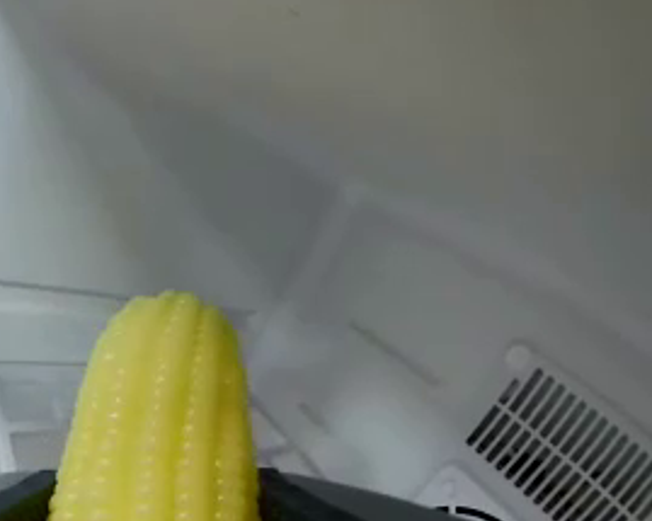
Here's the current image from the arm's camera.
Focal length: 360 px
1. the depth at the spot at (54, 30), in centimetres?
8.2 centimetres
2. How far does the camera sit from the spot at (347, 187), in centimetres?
21.2 centimetres
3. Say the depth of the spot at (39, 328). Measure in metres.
0.119 metres
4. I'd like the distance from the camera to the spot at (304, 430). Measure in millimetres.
218 millimetres
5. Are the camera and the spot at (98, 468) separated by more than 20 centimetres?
no
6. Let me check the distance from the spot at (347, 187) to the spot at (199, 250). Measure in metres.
0.090 metres
